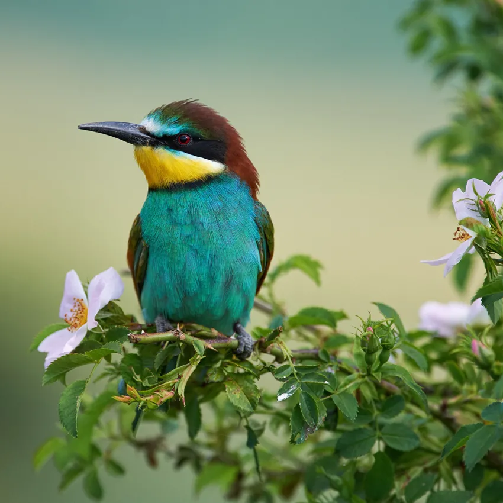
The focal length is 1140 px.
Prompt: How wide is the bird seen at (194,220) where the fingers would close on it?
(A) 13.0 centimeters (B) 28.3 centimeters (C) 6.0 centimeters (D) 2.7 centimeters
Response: (C) 6.0 centimeters

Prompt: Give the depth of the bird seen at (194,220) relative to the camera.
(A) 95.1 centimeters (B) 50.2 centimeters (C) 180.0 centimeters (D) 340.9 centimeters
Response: (B) 50.2 centimeters

